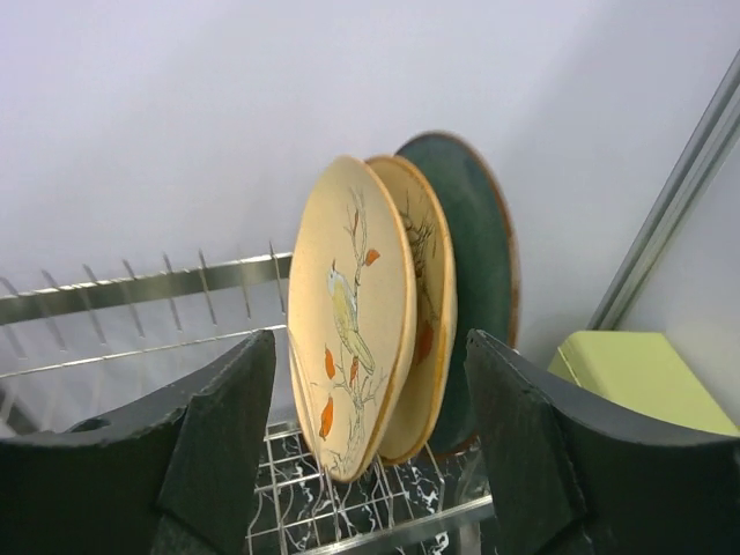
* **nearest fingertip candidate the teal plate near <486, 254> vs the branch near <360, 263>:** the teal plate
